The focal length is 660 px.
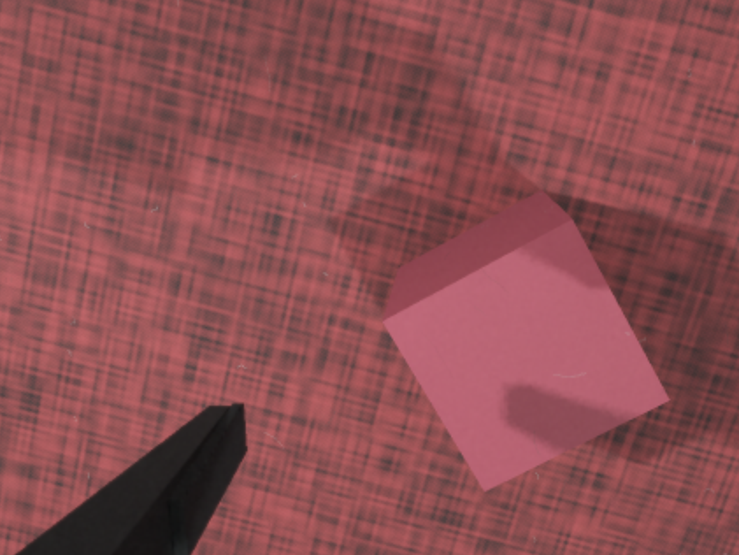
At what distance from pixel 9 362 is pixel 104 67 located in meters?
0.113

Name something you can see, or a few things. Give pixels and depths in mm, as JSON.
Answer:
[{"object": "cube", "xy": [518, 341], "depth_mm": 173}]

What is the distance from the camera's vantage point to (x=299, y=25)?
211 millimetres

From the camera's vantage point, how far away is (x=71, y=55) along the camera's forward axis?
22.3 cm

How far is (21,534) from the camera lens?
0.899 feet

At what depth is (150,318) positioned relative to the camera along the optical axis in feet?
0.802

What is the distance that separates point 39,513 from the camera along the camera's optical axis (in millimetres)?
271

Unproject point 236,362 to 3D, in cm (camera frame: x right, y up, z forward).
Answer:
(-4.7, -2.9, 24.5)

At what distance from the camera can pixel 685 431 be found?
9.15 inches

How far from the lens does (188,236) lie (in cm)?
23.5

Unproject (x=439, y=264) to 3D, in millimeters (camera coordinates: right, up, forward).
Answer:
(21, 4, 199)

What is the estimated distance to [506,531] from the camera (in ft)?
0.823
